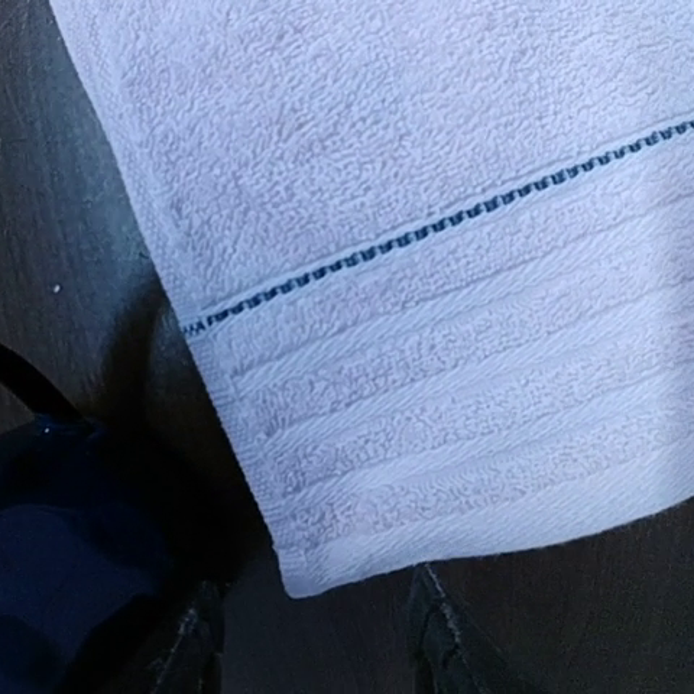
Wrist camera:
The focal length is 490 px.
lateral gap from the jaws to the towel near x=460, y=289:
right by 3 centimetres
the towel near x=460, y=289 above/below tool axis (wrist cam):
up by 6 centimetres
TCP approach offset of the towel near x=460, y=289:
3 centimetres
